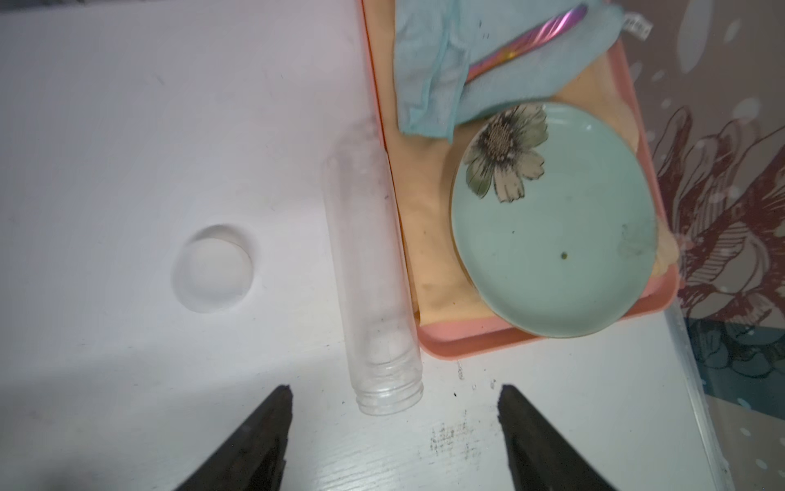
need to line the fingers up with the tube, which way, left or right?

Left.

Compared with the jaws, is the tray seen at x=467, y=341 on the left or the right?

Right.

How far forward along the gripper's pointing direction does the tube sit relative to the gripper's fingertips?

14.9 cm.

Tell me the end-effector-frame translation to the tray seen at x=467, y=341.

Right: 6.4 cm, down: 9.5 cm, forward: 12.1 cm.

